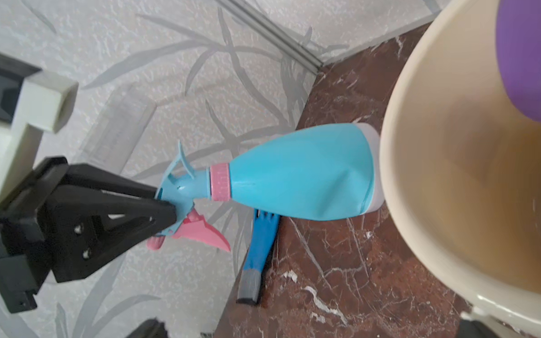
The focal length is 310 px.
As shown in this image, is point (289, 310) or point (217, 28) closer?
point (289, 310)

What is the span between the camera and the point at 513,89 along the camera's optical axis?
0.699 ft

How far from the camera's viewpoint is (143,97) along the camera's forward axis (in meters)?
0.72

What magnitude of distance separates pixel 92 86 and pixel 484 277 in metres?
0.75

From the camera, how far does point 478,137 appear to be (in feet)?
0.77

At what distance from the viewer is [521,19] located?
178 mm

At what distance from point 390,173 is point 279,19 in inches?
26.51

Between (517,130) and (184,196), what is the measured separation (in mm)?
285

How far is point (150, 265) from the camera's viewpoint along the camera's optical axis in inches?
29.53

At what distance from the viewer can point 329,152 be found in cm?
25.6

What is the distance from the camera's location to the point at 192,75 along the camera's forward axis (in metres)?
0.76

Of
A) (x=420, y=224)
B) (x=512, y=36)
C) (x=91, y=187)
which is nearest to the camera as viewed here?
(x=420, y=224)

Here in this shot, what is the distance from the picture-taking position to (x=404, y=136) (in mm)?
208

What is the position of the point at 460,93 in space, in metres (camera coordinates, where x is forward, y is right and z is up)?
(0.222, 0.150, 0.056)

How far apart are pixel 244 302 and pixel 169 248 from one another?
0.23 meters

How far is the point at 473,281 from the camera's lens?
0.13m

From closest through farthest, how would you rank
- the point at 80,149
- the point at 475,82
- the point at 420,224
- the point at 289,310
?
the point at 420,224
the point at 475,82
the point at 289,310
the point at 80,149

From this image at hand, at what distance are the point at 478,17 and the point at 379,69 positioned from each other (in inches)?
15.30

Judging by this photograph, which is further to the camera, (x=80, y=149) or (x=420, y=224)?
(x=80, y=149)

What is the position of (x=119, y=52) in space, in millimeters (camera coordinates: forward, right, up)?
(697, -318, 235)

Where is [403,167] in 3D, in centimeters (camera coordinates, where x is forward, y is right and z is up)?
(19.7, 9.1, 0.1)

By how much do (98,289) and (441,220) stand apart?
737 mm

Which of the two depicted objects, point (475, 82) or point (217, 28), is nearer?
point (475, 82)
